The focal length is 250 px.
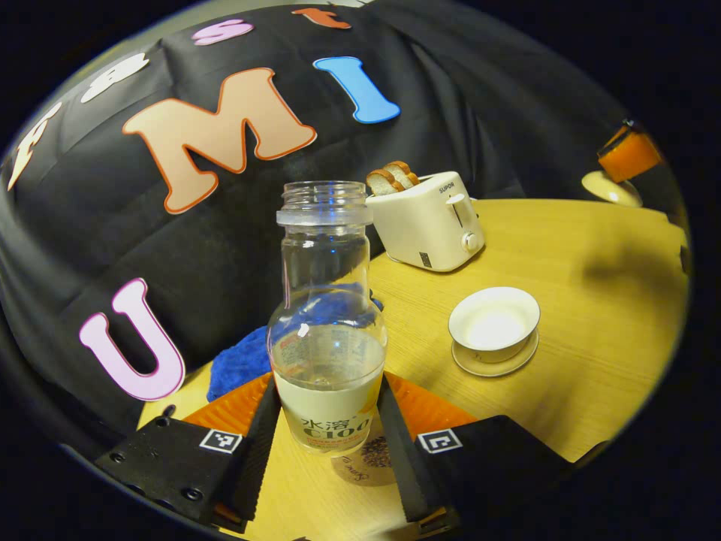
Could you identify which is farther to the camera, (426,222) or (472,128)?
(472,128)

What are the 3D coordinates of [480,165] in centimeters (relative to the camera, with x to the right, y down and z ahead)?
(44.5, -42.5, 71.7)

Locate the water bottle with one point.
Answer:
(327, 330)

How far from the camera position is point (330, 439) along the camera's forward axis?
105mm

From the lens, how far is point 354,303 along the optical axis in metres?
0.096

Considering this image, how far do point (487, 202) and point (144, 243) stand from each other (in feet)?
3.149

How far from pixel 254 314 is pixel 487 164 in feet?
2.989

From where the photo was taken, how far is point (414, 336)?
0.979 ft

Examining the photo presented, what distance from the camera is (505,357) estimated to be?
0.188 meters

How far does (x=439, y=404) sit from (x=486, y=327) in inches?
5.97

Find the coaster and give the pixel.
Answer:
[369,466]

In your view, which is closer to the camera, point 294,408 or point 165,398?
point 294,408

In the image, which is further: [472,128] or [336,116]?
[472,128]

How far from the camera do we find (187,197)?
35.4 cm

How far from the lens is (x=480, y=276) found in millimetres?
375

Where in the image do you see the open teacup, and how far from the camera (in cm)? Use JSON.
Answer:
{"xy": [494, 327], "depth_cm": 21.2}

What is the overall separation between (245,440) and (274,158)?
0.519 meters

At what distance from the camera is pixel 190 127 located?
306 mm

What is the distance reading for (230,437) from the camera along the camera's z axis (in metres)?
0.055

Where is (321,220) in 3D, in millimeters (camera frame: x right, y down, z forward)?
(-14, -20, 82)
